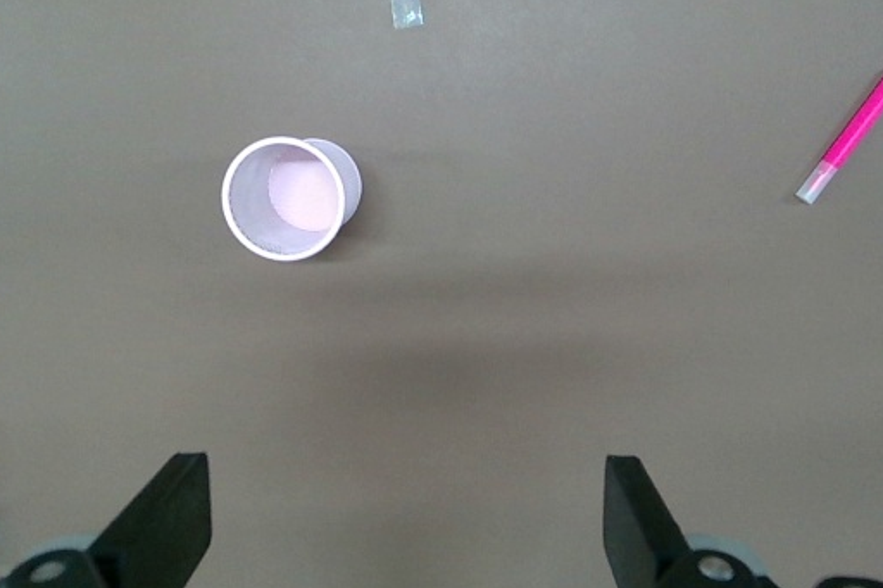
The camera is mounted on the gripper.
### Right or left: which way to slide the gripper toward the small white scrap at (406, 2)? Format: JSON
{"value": "left"}

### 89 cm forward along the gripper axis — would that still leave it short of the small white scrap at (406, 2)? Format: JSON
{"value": false}

